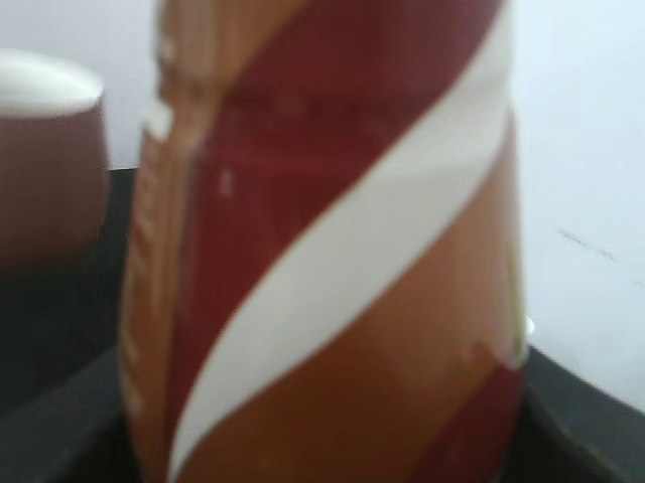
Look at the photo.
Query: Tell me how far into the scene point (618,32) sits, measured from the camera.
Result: 16.0 inches.
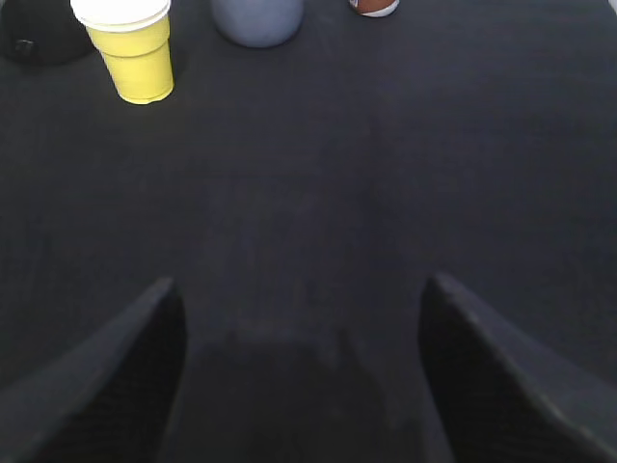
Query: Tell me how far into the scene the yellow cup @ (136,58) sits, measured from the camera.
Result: 14.1 inches.
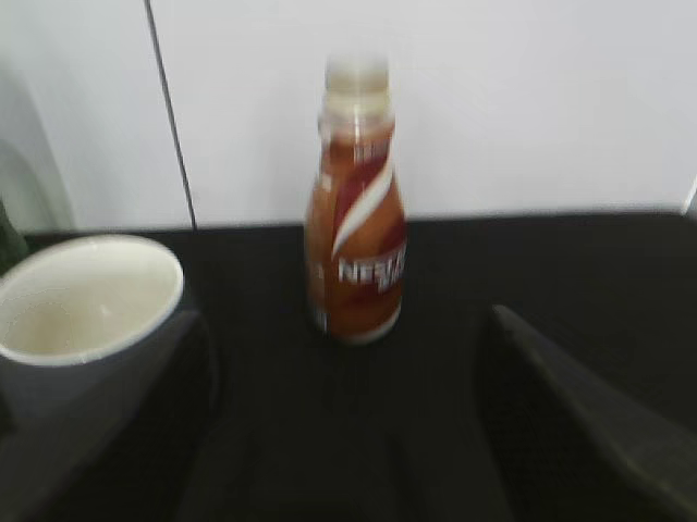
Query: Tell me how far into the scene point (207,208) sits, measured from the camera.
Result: 17.0 inches.
